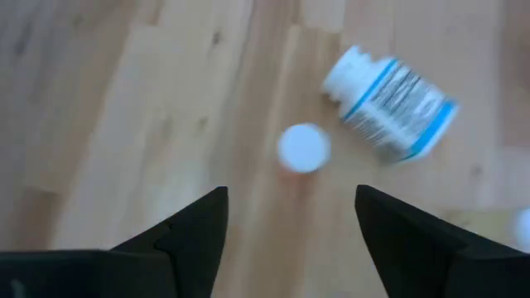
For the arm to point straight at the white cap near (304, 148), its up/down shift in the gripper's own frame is 0.008 metres up.
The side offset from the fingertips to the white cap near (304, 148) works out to 0.009 metres right.
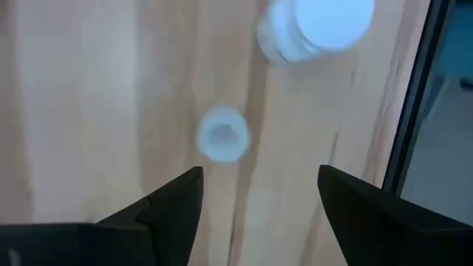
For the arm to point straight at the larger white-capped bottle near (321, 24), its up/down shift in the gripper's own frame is 0.066 metres up.
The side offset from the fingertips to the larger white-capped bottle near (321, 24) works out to 0.028 metres right.
